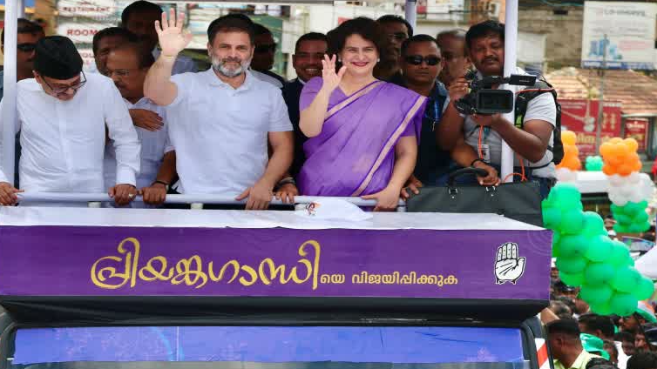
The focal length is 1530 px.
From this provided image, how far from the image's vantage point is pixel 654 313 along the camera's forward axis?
19.2 metres

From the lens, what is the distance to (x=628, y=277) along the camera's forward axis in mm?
13689

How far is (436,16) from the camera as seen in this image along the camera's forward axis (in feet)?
203

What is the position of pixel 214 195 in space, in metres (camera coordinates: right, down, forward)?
(-0.57, 0.05, 7.69)

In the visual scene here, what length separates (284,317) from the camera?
6495 millimetres

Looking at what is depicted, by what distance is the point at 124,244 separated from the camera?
636 cm

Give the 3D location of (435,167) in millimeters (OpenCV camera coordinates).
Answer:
(590, -94, 8504)

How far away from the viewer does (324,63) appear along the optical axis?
7.40 metres

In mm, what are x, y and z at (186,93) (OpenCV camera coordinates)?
(-710, -457, 7689)

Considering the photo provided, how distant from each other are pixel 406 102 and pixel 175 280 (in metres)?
1.88

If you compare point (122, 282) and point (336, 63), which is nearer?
point (122, 282)

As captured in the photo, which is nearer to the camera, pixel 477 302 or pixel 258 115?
pixel 477 302

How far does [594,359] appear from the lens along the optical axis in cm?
982

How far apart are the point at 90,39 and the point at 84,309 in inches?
1220

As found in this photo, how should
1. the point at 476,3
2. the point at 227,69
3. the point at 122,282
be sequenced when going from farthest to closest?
1. the point at 476,3
2. the point at 227,69
3. the point at 122,282

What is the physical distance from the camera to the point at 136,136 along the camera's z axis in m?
7.78

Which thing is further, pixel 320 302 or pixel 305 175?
pixel 305 175

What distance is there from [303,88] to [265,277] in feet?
5.81

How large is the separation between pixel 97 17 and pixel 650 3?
3326 cm

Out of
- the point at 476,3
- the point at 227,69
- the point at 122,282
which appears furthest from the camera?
the point at 476,3

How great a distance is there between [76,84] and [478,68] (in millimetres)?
2254

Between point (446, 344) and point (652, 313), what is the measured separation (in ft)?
37.6

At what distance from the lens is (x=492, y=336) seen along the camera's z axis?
21.7ft
